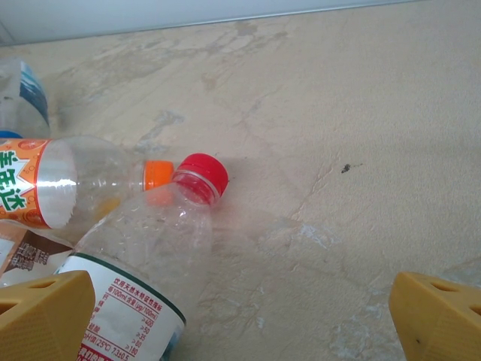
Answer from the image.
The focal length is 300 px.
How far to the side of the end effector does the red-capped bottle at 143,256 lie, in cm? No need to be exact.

left 4

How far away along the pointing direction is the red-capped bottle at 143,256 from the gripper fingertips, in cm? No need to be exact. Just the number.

3

